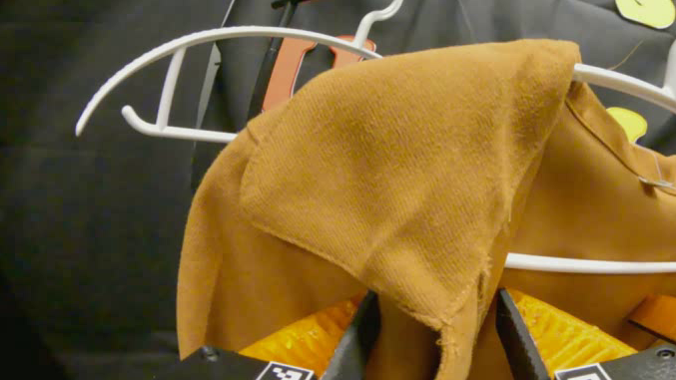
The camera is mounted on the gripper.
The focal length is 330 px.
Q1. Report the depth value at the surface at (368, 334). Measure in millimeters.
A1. Around 110 mm.

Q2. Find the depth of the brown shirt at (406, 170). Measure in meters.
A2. Around 0.083 m.

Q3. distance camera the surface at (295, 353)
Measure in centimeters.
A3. Around 9.1 cm.

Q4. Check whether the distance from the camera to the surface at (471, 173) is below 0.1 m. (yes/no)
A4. Yes.

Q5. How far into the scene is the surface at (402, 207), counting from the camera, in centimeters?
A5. Around 8.2 cm.

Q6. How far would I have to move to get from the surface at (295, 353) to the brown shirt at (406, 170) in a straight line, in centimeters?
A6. Around 7.6 cm.

